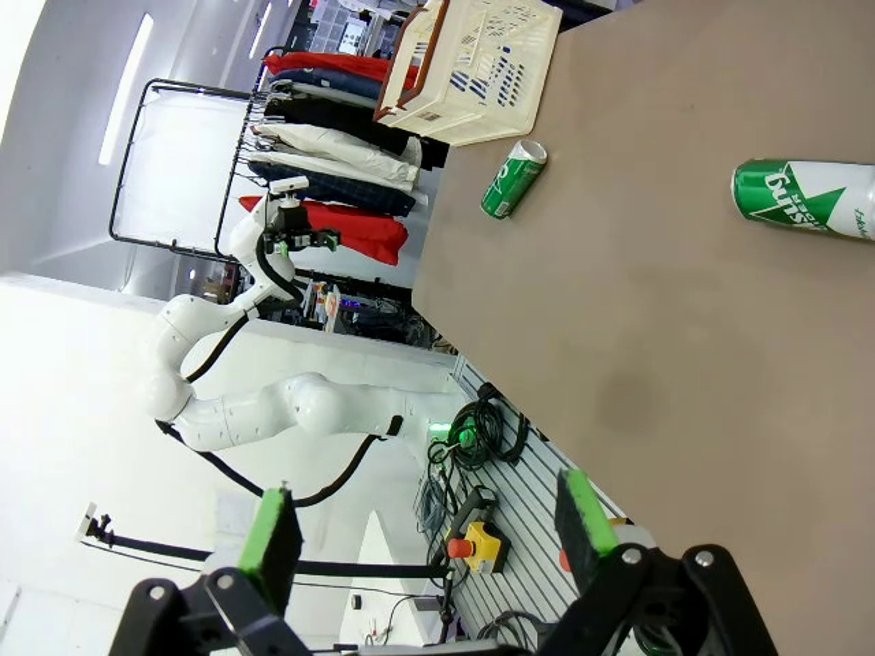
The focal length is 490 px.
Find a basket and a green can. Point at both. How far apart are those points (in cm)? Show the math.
Basket: at (481, 53), depth ≈ 69.3 cm
Green can: at (527, 160), depth ≈ 68.7 cm
Gap in the image plane ≈ 20.1 cm
Depth gap = 69.3 - 68.7 = 0.6 cm
Distance = √(gap in the image plane² + depth gap²) = √(20.1² + 0.6²) = 20.1 cm
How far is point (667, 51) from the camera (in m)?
0.466
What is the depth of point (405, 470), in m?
2.407
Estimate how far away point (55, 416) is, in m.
1.734
